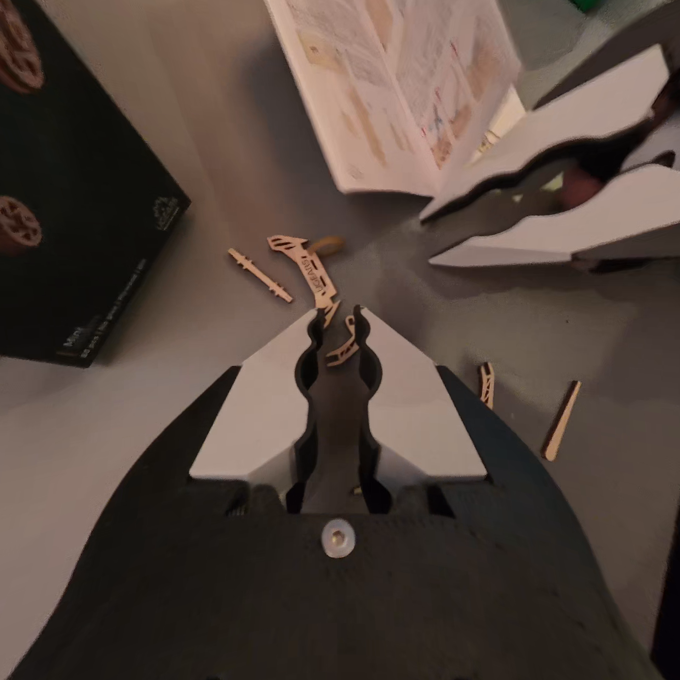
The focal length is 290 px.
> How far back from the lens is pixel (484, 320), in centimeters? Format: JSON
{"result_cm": 17.6}
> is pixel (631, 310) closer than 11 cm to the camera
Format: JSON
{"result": false}
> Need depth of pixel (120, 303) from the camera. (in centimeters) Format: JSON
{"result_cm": 12.9}
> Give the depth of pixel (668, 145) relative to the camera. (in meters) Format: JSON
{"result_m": 0.121}
